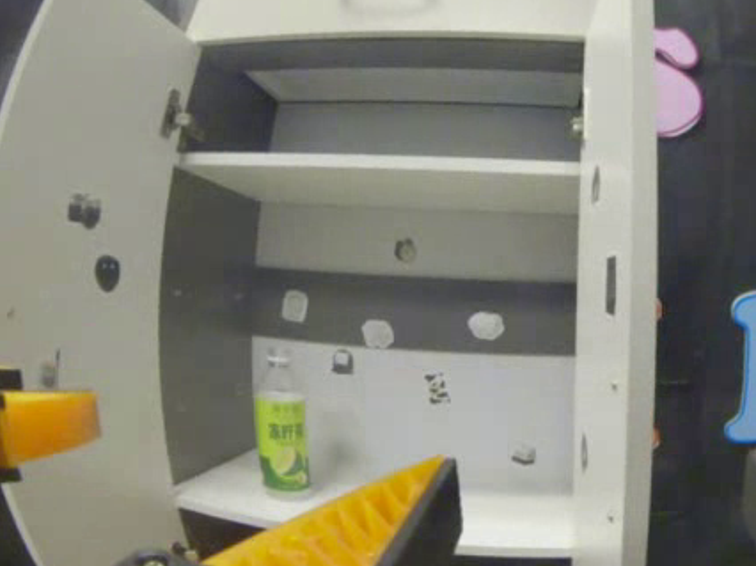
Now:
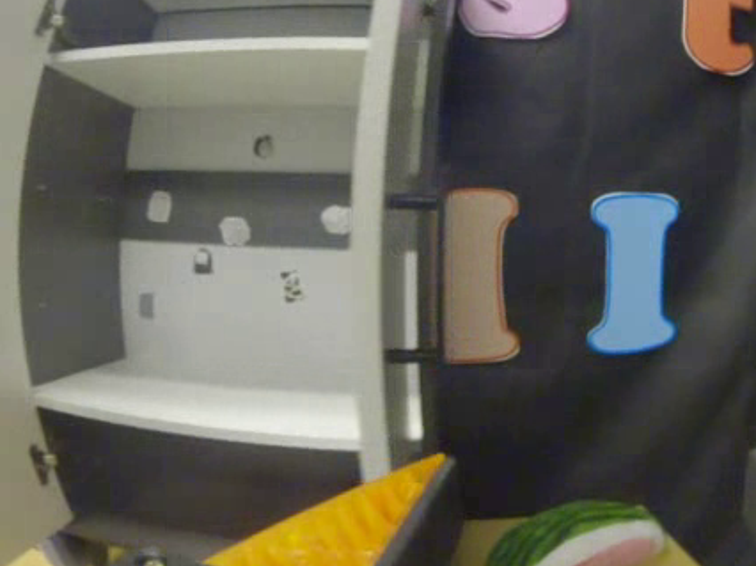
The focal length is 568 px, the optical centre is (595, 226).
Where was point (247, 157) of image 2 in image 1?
[388, 260]
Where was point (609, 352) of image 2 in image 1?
[743, 441]
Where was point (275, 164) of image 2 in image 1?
[419, 268]
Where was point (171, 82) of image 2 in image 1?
[306, 184]
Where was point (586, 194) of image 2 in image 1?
[727, 292]
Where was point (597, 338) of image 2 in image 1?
[733, 428]
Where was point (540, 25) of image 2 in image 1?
[678, 122]
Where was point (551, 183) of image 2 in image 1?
[694, 282]
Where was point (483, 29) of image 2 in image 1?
hidden
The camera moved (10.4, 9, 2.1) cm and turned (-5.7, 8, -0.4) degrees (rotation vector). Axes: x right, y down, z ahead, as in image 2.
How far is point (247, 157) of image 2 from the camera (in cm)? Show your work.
Match in image 1: (388, 260)
Lens distortion: too large to triangulate
Depth by eye ≈ 71.5 cm
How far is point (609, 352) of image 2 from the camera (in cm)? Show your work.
Match in image 1: (743, 441)
Lens distortion: too large to triangulate
Depth by eye ≈ 96.9 cm
